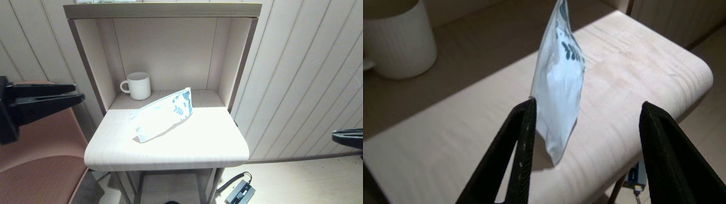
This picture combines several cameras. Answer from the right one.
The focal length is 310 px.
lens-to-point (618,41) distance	0.511 m
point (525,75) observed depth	0.452 m
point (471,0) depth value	0.540 m
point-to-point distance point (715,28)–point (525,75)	1.713 m
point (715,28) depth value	1.775 m
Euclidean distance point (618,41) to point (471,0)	0.253 m
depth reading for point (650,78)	0.453 m
